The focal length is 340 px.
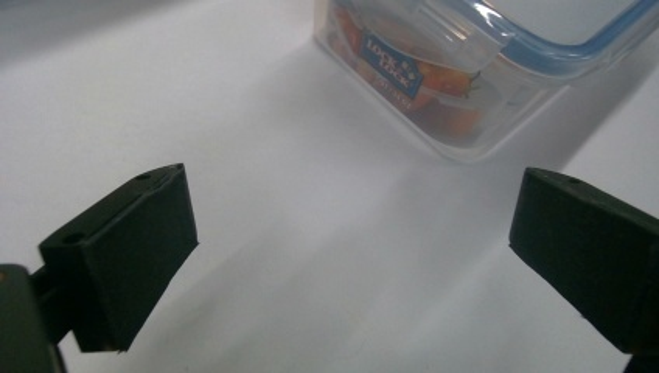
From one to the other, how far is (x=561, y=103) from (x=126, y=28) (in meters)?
0.236

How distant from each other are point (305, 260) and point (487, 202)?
0.275 ft

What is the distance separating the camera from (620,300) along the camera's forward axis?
66 mm

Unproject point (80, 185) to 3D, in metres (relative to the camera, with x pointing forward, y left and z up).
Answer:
(0.130, 0.097, 0.000)

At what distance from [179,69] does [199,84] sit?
0.015 meters

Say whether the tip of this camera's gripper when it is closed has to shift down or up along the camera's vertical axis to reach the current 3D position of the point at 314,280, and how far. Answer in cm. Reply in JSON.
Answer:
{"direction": "down", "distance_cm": 3.2}

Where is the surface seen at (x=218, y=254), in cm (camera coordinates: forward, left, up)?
(12.4, 4.1, -2.5)

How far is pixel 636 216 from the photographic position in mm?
66

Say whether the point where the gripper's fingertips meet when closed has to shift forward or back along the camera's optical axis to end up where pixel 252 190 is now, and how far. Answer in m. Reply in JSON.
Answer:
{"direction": "forward", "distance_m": 0.026}

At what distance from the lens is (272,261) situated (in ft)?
0.410

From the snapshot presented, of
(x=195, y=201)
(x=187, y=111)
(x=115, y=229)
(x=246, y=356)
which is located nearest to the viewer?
(x=115, y=229)

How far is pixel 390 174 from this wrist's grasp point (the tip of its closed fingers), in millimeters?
42

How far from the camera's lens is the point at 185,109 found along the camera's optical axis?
15.3cm

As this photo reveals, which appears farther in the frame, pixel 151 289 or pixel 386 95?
pixel 386 95

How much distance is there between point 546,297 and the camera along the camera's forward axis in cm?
13.0

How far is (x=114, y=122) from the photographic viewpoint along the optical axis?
0.479 ft

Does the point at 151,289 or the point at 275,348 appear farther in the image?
the point at 275,348

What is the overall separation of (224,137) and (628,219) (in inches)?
5.37

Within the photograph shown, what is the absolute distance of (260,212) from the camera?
0.134 meters

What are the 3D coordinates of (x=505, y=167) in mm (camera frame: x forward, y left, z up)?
(159, -83, 9)

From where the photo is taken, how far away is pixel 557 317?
12.7cm

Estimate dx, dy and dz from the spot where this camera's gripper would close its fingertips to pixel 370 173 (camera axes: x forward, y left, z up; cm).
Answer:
(3.7, -0.8, 0.8)

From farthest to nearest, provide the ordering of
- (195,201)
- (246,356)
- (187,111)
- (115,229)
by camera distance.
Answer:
(187,111), (195,201), (246,356), (115,229)

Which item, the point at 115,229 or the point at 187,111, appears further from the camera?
the point at 187,111

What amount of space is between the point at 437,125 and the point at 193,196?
11.1 centimetres

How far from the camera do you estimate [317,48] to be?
182mm

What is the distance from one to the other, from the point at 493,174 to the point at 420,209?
4.2cm
